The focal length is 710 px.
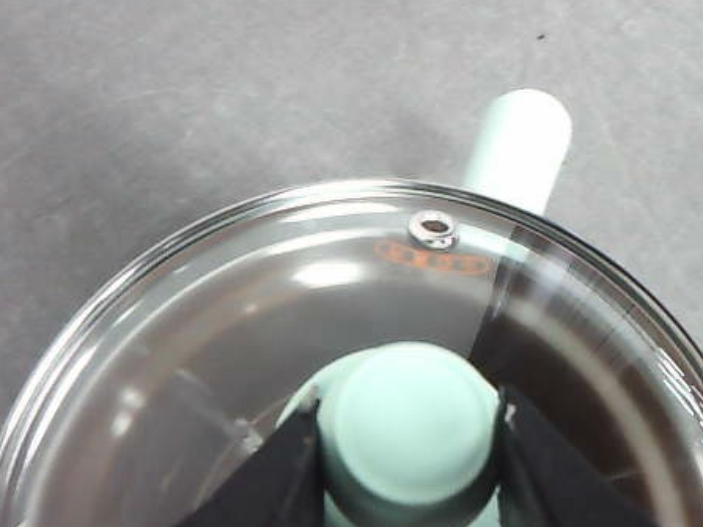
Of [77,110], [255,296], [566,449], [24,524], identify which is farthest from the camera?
[77,110]

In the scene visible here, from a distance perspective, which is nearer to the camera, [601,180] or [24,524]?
[24,524]

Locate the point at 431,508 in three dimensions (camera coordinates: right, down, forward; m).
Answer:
(0.012, 0.037, 0.108)

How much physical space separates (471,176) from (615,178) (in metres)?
0.17

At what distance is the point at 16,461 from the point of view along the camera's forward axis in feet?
0.51

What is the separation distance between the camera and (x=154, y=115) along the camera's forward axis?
15.00 inches

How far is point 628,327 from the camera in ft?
0.58

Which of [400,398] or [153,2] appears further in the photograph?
[153,2]

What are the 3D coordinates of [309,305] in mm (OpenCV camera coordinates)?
(-11, 11, 190)

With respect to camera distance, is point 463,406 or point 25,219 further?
point 25,219

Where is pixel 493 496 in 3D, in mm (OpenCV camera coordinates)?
(23, 38, 116)

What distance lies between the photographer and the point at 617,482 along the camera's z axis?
0.17m

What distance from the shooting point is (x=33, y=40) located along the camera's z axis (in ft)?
1.31

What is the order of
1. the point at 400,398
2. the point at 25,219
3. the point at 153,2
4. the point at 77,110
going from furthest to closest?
the point at 153,2
the point at 77,110
the point at 25,219
the point at 400,398

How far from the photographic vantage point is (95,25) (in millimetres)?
405

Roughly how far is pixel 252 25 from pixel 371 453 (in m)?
0.34

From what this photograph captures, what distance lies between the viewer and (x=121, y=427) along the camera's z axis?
0.17m

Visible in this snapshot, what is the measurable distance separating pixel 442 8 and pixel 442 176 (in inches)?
4.65

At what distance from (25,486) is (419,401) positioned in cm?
9.0

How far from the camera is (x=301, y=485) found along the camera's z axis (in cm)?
9.7

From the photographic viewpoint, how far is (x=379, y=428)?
0.376ft

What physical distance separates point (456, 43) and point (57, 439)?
1.065ft

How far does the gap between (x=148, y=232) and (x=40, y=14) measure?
0.499ft
